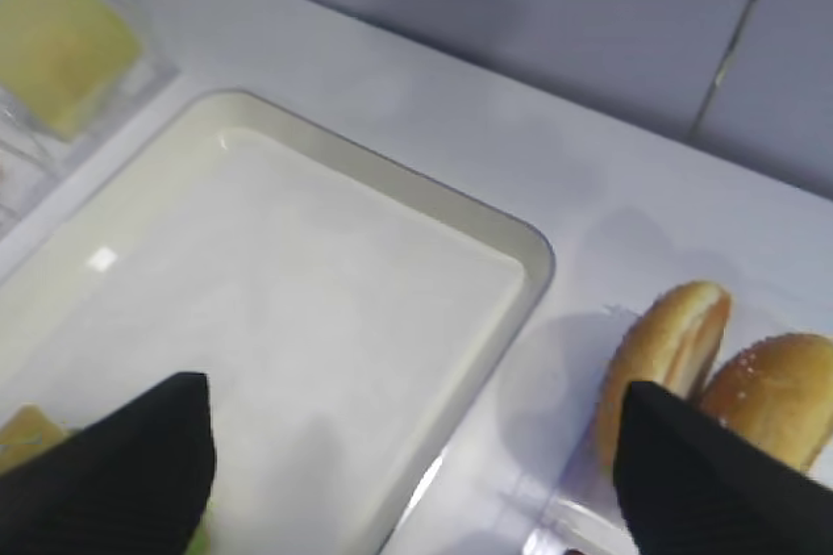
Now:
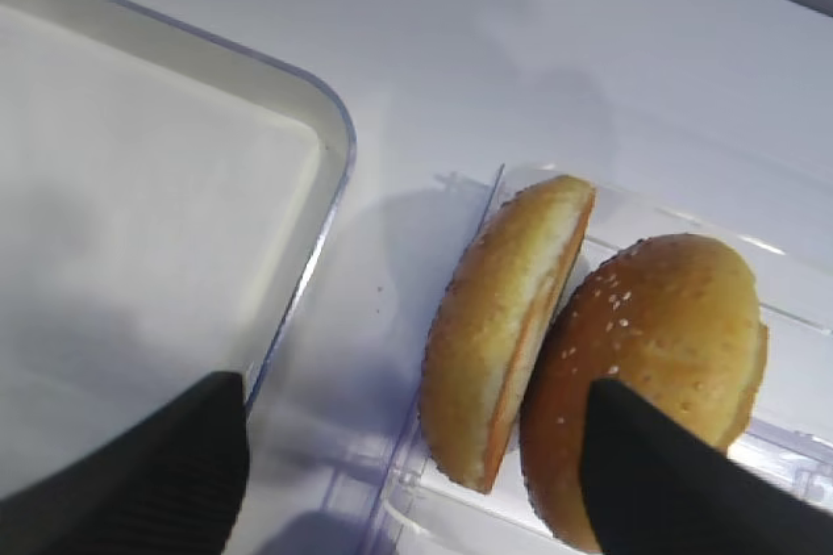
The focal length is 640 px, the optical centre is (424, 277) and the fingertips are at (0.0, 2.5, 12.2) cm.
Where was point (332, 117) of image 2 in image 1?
[540, 254]
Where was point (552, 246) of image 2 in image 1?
[694, 309]
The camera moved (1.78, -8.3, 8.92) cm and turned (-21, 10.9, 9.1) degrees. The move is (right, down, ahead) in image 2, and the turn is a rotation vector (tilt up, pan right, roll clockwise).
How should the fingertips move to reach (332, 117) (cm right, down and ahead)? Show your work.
Match in image 1: (540, 254)
Lens distortion: small
With the camera's turn undone = (540, 254) rotated by (21, -10.9, -9.1) degrees = (396, -3)
Disparity in y = -3 - 117 = -120 px
Pixels from centre = -3 - 277 = -280 px
Depth = (focal length * move down - pixels from centre * move ahead) / disparity = (640 * (-8.3) - (-280) * 8.92) / (-120) = (-5312 - (-2497.6)) / (-120) = -2814.4 / (-120) = 23.5 cm
Right of the camera = (x - centre x) * depth / focal length = (332 - 424) * 23.5 / 640 = -3.4 cm
Down from the camera = (y - centre y) * depth / focal length = (117 - 277) * 23.5 / 640 = -5.9 cm
Offset = (right, down, depth) - fingertips = (-3.4, -5.9, 23.5) - (0.0, 2.5, 12.2) = (-3.4, -8.4, 11.3) cm
If I closed now, would that point be between the fingertips? no
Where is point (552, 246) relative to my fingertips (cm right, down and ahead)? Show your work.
Match in image 1: (694, 309)
Lens distortion: small
With the camera's turn undone = (694, 309) rotated by (21, -10.9, -9.1) degrees = (553, 38)
Disparity in y = 38 - 246 = -208 px
Pixels from centre = 38 - 277 = -239 px
Depth = (focal length * move down - pixels from centre * move ahead) / disparity = (640 * (-8.3) - (-239) * 8.92) / (-208) = (-5312 - (-2131.88)) / (-208) = -3180.12 / (-208) = 15.3 cm
Right of the camera = (x - centre x) * depth / focal length = (552 - 424) * 15.3 / 640 = 3.1 cm
Down from the camera = (y - centre y) * depth / focal length = (246 - 277) * 15.3 / 640 = -0.7 cm
Offset = (right, down, depth) - fingertips = (3.1, -0.7, 15.3) - (0.0, 2.5, 12.2) = (3.1, -3.2, 3.1) cm
If I closed now, would that point be between the fingertips? no
